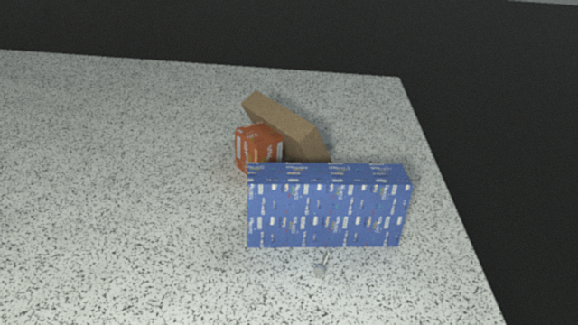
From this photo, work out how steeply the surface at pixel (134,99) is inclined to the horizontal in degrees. 0 degrees
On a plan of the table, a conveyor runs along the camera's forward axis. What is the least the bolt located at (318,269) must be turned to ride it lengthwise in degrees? 20 degrees
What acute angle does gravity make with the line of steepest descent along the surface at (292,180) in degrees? 89 degrees
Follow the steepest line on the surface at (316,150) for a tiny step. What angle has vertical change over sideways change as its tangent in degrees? 90 degrees
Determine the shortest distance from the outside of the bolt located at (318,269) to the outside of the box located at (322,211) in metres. 0.015 m
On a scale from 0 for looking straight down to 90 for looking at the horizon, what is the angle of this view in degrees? 58 degrees
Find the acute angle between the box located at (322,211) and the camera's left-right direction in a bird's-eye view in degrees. 4 degrees
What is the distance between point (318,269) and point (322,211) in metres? 0.069 m
